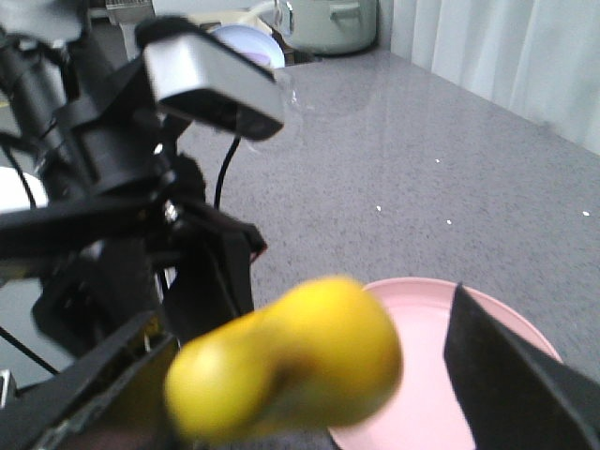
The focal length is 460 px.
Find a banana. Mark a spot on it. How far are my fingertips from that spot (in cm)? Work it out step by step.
Where the fingertips would meet: pixel (308, 340), depth ≈ 11.7 cm
Banana: pixel (311, 360), depth ≈ 9.0 cm
Forward = object depth - fingertip depth = 9.0 - 11.7 = -2.7 cm
Right of the fingertips ≈ 0.0 cm
Down from the fingertips ≈ -0.3 cm
Distance = sqrt(forward^2 + right^2 + down^2) = sqrt((-2.7)^2 + 0.0^2 + (-0.3)^2) = 2.7 cm
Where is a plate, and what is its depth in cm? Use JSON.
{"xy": [422, 417], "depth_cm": 34.6}
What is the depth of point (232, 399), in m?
0.073
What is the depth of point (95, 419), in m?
0.078
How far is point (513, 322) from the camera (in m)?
0.392
